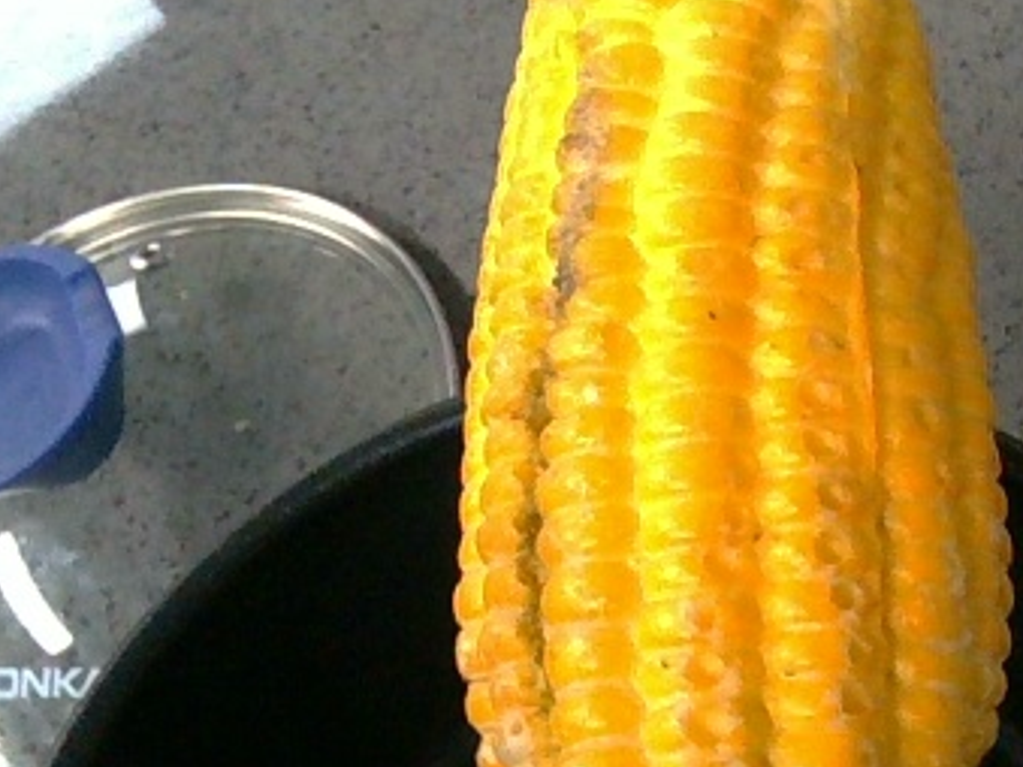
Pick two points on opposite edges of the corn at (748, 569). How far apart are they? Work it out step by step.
Physical span ≈ 4.2 cm
Opposite edges: (463, 569), (1006, 569)
Apparent span = 1006 − 463 = 543 px
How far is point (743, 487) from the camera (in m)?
0.085
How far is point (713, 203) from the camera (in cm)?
9.0
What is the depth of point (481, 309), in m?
0.100
